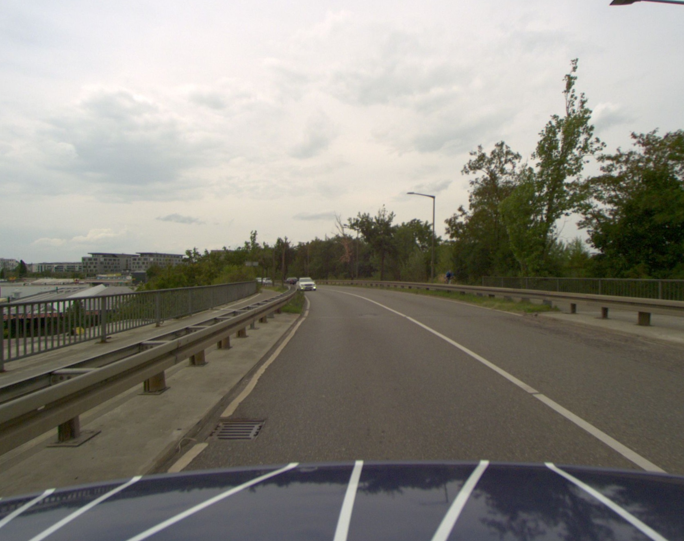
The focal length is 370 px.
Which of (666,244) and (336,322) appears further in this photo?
(666,244)

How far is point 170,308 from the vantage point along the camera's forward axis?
1122 centimetres

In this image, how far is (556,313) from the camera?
1124 cm

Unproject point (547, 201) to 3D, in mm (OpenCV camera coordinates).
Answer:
(10493, -3497, 18364)

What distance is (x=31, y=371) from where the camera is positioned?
6.29m

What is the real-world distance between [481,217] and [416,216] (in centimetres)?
4732

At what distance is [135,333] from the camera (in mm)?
9247

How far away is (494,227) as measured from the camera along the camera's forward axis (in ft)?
75.2

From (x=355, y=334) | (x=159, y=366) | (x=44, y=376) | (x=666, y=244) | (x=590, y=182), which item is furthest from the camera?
(x=590, y=182)

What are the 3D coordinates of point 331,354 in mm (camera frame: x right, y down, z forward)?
(-211, 1742, 7687)

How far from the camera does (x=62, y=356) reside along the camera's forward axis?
733 cm

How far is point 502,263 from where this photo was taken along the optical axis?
77.3 feet

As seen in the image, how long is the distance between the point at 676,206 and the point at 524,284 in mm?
7724

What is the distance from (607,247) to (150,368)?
20.1 meters

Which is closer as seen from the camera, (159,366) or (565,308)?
(159,366)

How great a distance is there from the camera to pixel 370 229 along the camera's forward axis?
38142 millimetres

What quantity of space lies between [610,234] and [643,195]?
2081mm

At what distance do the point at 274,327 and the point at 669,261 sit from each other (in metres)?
16.2

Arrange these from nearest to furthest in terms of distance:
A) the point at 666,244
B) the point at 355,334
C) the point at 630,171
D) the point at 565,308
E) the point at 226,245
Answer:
the point at 355,334
the point at 565,308
the point at 666,244
the point at 630,171
the point at 226,245

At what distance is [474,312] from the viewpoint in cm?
1337

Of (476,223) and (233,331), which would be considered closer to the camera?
(233,331)

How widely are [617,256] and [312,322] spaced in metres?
14.0

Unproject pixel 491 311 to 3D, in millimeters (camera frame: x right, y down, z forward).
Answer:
(5386, 1482, 12949)
